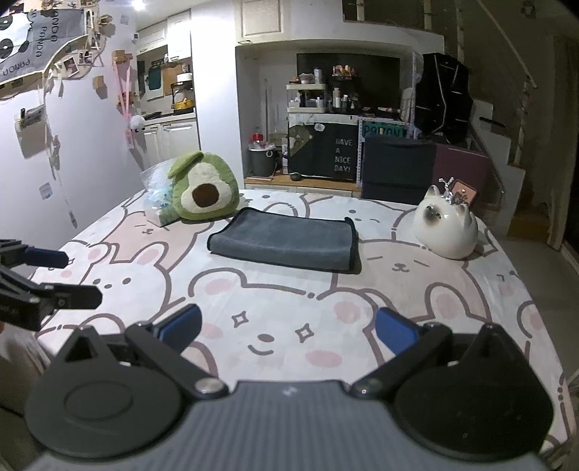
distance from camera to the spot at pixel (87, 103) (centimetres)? 80.8
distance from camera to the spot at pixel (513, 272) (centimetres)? 45.6
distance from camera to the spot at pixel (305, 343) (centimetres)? 36.5
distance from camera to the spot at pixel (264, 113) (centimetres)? 247.1
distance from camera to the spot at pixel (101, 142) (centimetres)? 95.0
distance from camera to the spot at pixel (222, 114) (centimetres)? 214.0
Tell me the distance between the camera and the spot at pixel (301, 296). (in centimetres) 44.8
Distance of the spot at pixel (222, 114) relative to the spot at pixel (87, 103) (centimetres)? 146.7
